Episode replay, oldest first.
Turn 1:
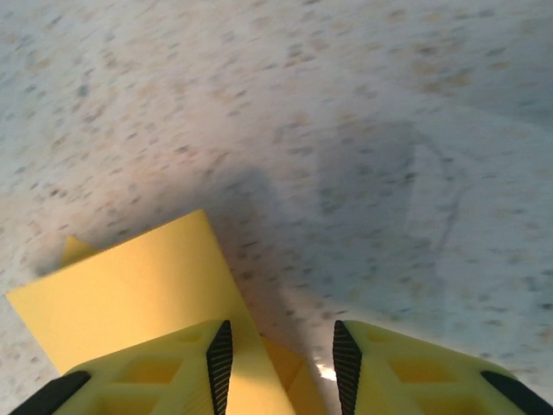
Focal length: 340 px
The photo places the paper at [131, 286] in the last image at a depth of 9 cm.
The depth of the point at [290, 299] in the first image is 11 cm.
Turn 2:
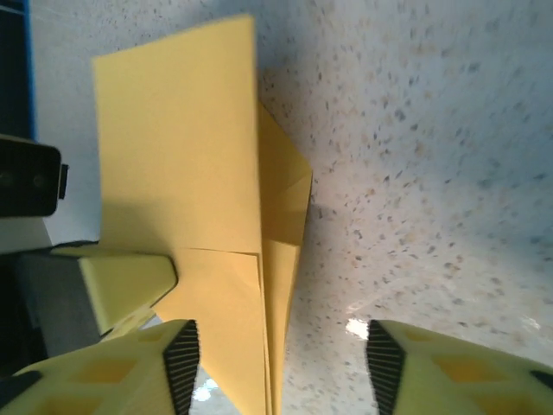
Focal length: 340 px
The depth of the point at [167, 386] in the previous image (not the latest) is 6 cm.
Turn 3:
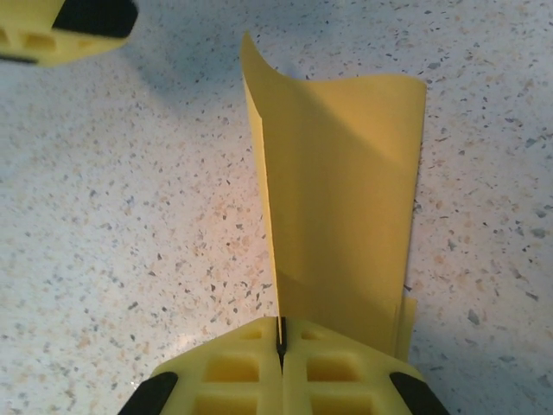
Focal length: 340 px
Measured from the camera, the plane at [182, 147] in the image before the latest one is 16 cm away.
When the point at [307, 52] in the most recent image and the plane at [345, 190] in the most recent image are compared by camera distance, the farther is the point at [307, 52] in the most recent image.
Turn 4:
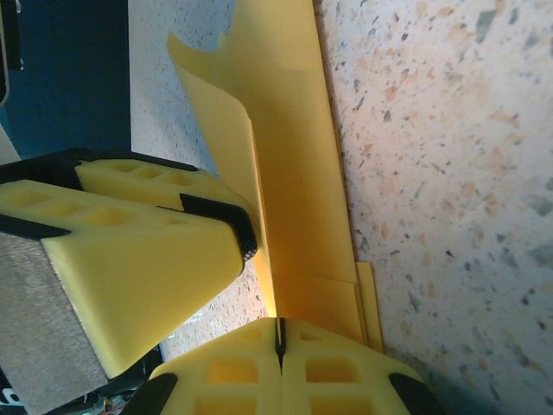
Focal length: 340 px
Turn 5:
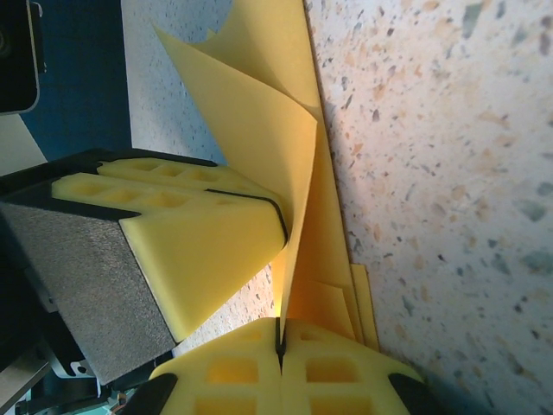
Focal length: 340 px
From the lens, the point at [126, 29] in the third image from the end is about 11 cm away.
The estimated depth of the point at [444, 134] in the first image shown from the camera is 9 cm.
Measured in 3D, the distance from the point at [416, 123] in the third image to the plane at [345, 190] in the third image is 4 cm.
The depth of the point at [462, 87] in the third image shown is 14 cm.
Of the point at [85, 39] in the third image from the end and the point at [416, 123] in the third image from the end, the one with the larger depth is the point at [416, 123] in the third image from the end.
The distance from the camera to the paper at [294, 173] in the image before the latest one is 10 cm.
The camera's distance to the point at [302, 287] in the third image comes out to 12 cm.
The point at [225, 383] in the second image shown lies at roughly 16 cm from the camera.
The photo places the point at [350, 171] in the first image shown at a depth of 10 cm.
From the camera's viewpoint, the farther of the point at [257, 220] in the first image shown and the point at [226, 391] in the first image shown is the point at [257, 220] in the first image shown.
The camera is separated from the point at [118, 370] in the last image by 9 cm.
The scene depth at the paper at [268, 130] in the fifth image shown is 10 cm.
